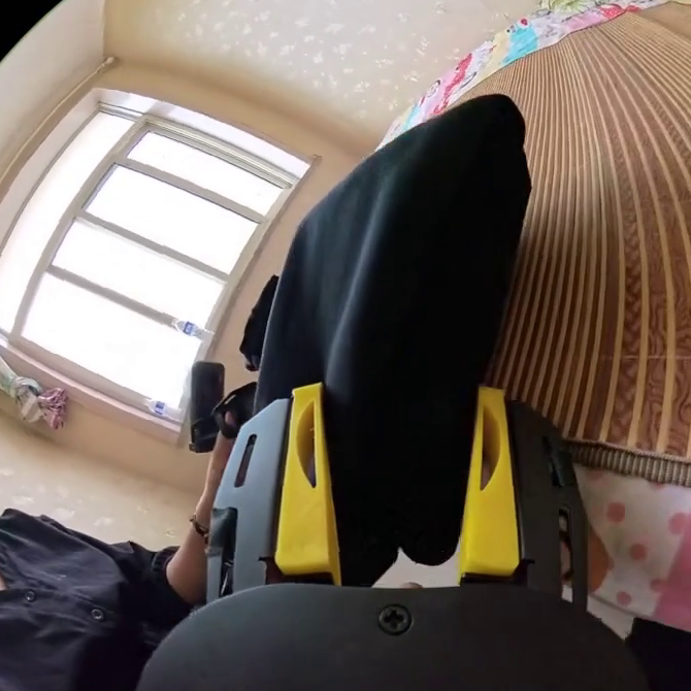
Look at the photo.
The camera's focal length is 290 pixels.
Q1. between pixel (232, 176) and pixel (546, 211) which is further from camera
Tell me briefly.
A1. Pixel (232, 176) is the more distant one.

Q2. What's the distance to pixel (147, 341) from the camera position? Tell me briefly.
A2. Close to 4.9ft.

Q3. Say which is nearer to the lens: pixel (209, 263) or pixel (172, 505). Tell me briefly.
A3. Pretty sure it's pixel (172, 505).

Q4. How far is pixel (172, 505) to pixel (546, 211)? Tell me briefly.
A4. ~5.9ft

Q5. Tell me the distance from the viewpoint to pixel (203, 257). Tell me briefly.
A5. Depth: 5.3ft.

